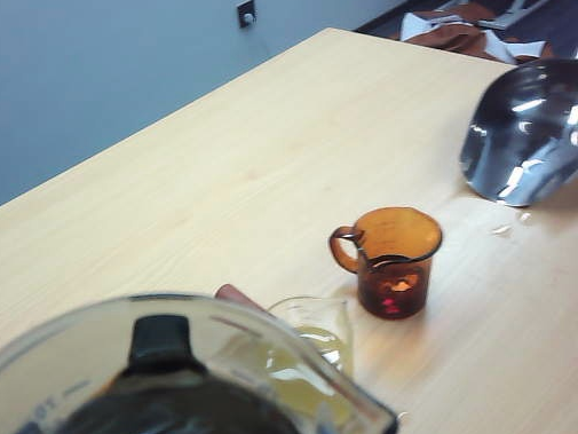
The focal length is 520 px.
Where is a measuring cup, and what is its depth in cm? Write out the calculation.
Pixel: (396, 241)
Edge pixels: (371, 212), (420, 309)
Size in the image = √((420 − 371)² + (309 − 212)²) = 109 px
Real size ≈ 7.8 cm
Distance from the camera = focal length × real size / size in the image = 520 × 7.8 / 109 = 37.2 cm
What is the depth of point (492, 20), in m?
2.445
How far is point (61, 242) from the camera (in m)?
0.508
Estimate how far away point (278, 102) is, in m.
0.649
